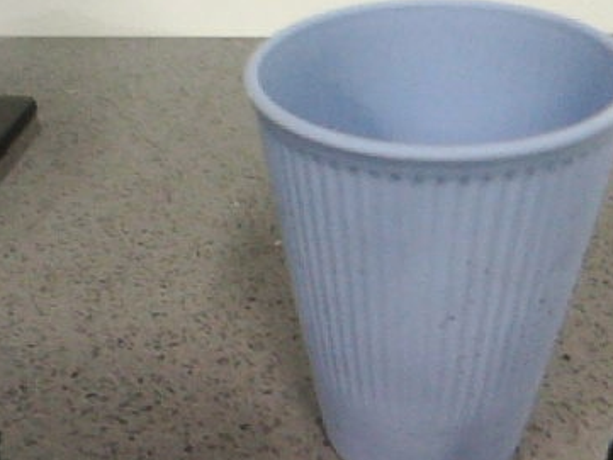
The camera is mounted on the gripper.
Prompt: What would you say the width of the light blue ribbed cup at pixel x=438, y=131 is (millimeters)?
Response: 67 mm

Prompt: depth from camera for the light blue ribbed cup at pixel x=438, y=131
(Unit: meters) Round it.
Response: 0.22 m

